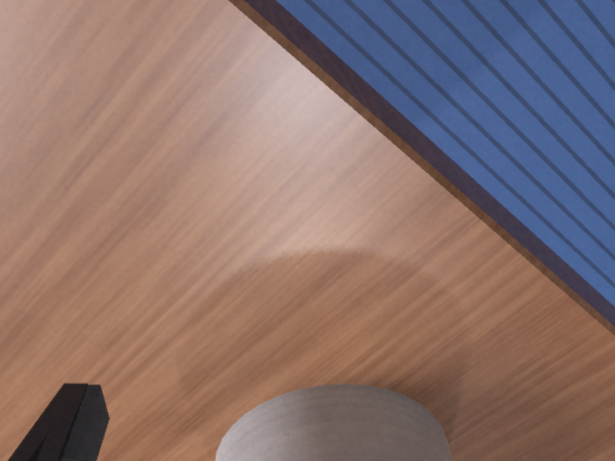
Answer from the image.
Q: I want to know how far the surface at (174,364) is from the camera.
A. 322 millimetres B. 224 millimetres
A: B.
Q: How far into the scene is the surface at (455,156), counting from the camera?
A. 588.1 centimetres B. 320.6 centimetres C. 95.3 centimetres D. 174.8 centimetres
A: C.
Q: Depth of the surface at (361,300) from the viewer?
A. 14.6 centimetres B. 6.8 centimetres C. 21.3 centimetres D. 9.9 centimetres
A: C.
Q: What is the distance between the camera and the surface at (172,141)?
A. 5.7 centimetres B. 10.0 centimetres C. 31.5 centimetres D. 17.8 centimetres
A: D.
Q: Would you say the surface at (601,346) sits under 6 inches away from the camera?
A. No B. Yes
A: A.
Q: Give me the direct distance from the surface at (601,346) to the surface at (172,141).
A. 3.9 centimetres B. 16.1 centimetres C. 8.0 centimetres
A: B.
